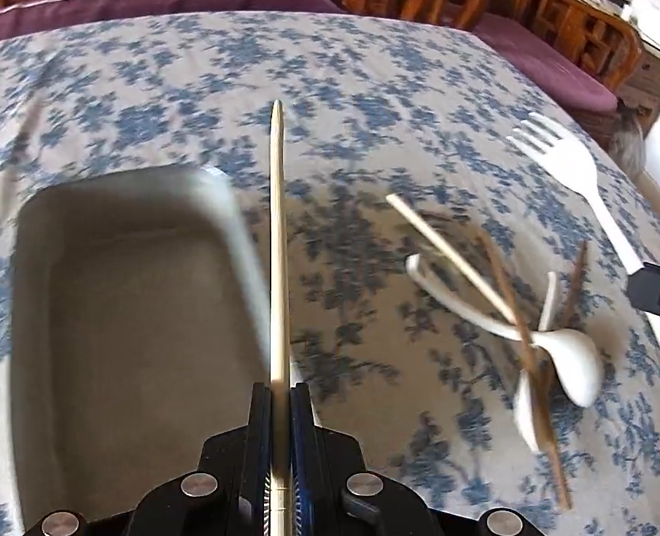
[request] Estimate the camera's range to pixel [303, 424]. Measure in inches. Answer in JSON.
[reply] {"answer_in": 4.0}
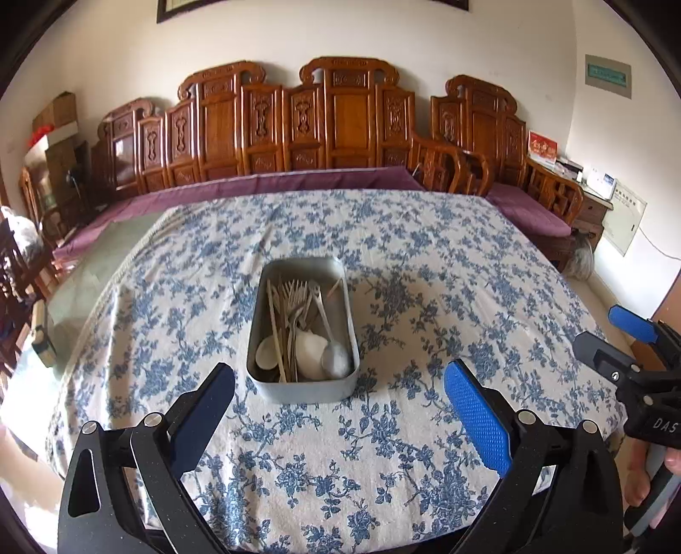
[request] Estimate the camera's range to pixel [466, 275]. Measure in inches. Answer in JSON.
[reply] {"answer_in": 18.1}
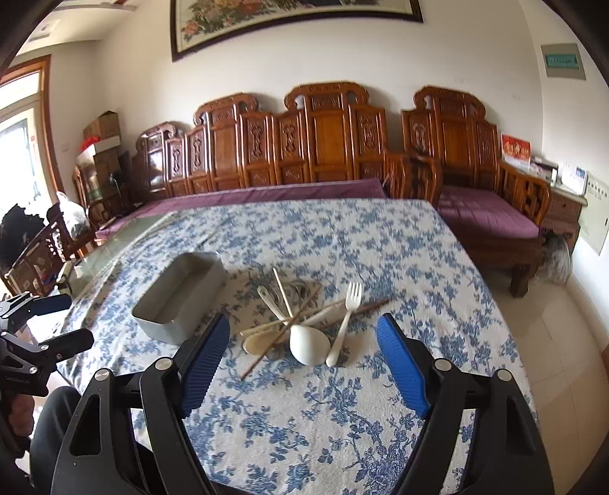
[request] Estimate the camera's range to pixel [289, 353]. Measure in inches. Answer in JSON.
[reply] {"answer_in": 12.5}
